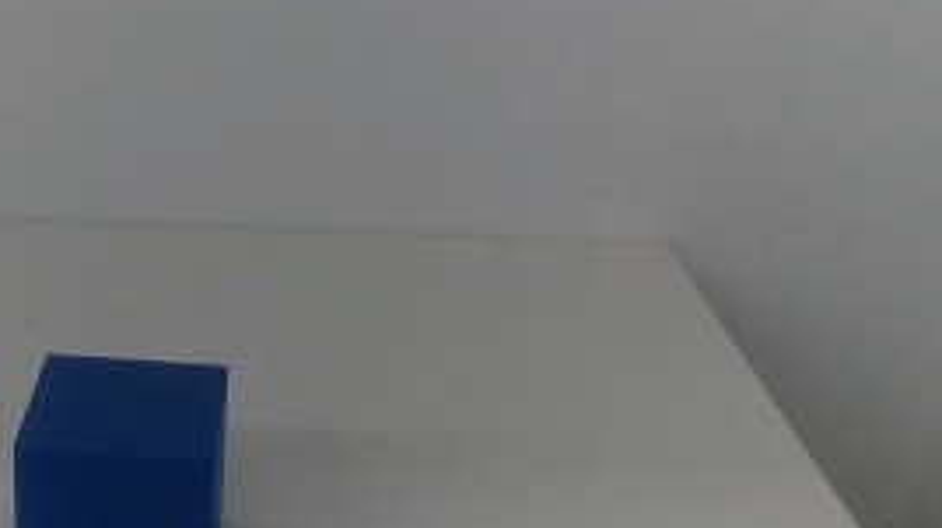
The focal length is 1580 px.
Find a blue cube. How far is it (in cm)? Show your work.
Pixel: (117, 449)
Edges: (16, 480), (219, 493)
Apparent size = √((219 − 16)² + (493 − 480)²) = 203 px
Real size ≈ 5.1 cm
Depth = focal length × real size / apparent size = 1580 × 5.1 / 203 = 39.7 cm
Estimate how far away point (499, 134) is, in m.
0.660
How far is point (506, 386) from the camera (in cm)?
55.3
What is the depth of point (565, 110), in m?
0.656
